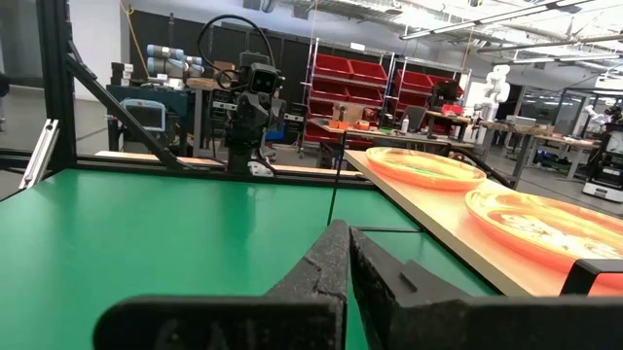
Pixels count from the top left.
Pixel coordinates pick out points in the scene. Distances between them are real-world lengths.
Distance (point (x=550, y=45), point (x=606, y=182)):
2.04 m
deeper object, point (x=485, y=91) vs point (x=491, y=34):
Point (x=491, y=34)
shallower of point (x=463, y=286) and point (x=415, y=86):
Point (x=463, y=286)
